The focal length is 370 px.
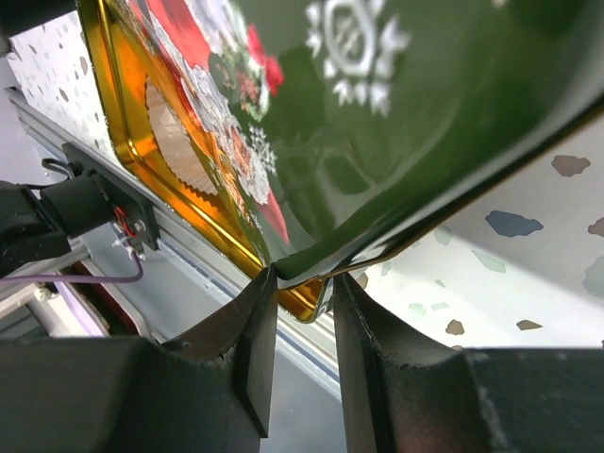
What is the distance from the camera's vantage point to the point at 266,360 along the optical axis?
0.105m

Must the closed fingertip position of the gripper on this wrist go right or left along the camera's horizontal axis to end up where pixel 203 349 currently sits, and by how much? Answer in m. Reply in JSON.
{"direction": "left", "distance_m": 0.019}

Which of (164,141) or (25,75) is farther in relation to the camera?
(25,75)

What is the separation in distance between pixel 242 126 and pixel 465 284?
0.404 ft

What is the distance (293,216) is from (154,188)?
151mm

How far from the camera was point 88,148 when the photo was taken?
17.54 inches

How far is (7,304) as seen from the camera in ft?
2.326

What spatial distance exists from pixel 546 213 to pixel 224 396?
0.425 ft

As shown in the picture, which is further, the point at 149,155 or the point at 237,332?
the point at 149,155

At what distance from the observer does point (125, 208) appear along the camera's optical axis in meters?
0.417

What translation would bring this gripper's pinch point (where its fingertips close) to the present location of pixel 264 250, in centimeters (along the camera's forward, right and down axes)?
(0.2, -1.7, -1.0)

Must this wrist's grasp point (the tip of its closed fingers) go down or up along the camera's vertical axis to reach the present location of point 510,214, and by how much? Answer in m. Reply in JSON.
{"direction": "up", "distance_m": 0.025}

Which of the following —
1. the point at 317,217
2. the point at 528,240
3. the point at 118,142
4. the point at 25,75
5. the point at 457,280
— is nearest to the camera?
the point at 317,217

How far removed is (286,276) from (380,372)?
95 millimetres

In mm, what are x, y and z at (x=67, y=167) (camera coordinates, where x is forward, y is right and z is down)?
(467, -308, -82)

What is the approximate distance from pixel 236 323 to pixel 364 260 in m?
0.054

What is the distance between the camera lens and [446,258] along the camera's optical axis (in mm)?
171

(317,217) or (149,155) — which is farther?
(149,155)

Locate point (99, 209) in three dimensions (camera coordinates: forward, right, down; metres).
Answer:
(0.421, -0.240, -0.027)

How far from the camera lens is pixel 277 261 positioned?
146 mm

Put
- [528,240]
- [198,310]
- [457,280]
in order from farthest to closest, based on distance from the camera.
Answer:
[198,310] > [457,280] > [528,240]

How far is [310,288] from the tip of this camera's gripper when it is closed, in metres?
0.022

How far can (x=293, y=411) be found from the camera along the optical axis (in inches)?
15.25

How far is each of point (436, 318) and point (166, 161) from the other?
7.29 inches

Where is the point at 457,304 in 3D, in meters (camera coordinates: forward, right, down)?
(0.180, 0.072, 0.035)

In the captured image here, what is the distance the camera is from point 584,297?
137 millimetres

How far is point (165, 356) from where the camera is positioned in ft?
0.133
